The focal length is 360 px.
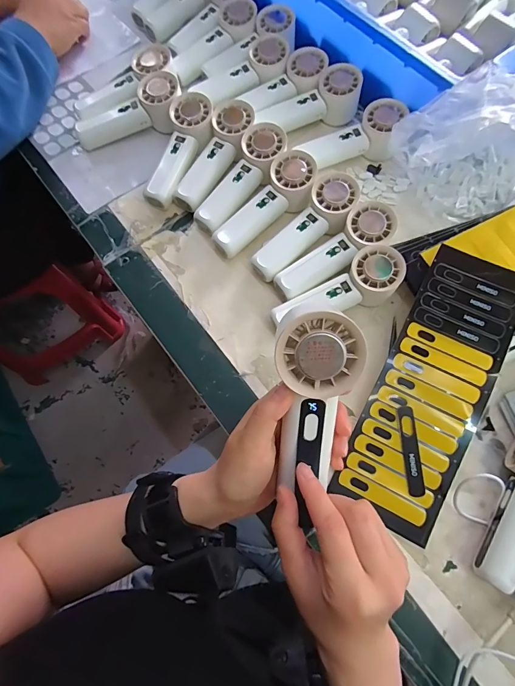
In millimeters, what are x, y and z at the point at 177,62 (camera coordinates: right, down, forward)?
(-129, -449, 574)

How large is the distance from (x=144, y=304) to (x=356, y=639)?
375 millimetres

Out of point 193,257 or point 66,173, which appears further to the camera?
point 66,173

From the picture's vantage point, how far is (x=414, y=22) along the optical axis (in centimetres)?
58.7

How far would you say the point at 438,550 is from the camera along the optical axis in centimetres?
35.7

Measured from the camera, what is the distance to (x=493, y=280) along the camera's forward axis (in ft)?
1.33

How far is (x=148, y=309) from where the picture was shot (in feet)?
1.44

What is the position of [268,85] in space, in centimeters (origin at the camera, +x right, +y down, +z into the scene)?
(1.7, -38.7, 53.8)

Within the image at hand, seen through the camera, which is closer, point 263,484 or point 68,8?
point 263,484

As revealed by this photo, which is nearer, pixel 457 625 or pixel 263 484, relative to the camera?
pixel 263 484

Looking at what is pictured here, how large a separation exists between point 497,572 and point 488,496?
0.227 ft

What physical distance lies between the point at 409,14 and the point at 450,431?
673 millimetres

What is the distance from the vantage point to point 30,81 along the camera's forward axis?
1.690ft

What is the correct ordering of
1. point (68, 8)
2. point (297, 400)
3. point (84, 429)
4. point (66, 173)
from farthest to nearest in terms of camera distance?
point (84, 429)
point (68, 8)
point (66, 173)
point (297, 400)

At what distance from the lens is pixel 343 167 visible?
0.52 m

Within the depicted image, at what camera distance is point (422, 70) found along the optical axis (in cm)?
47.2

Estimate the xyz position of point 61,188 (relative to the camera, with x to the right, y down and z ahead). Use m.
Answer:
(-0.277, -0.218, 0.506)

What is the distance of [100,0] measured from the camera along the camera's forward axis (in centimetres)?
67.4

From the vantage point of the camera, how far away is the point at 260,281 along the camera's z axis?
44.8 centimetres

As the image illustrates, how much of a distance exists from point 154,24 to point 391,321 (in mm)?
645

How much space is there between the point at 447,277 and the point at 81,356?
3.694 ft

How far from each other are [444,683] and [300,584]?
0.24m

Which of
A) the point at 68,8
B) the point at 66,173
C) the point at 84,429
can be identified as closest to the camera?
the point at 66,173
